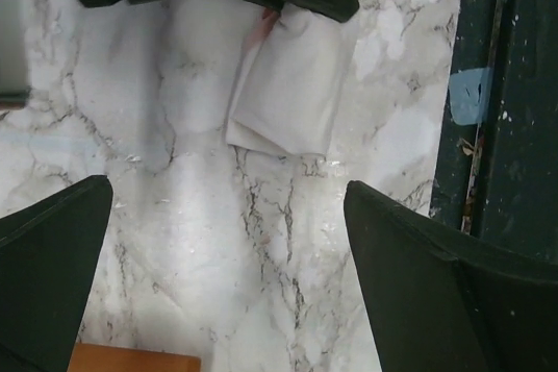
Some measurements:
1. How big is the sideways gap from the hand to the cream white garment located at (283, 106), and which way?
Right: 0.03m
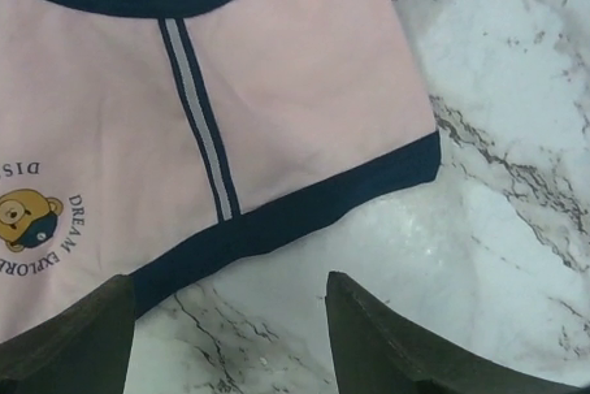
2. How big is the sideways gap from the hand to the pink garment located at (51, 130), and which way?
Left: 0.06m
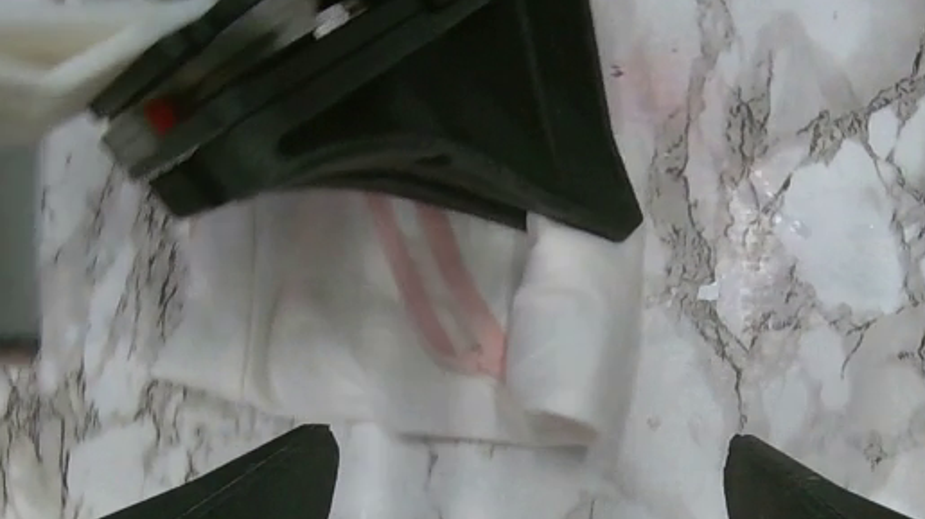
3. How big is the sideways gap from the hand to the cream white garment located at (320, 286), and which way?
Left: 0.07m
